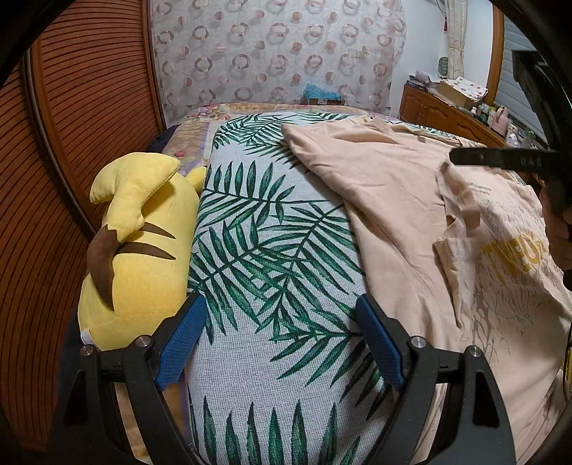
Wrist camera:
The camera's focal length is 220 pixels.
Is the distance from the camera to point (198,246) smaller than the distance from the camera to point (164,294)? yep
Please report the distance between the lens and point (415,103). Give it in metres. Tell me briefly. Around 1.470m.
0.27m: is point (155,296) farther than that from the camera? nope
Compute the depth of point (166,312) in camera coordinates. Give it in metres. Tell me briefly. Around 0.205m.
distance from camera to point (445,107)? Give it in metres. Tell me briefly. Around 1.130m.
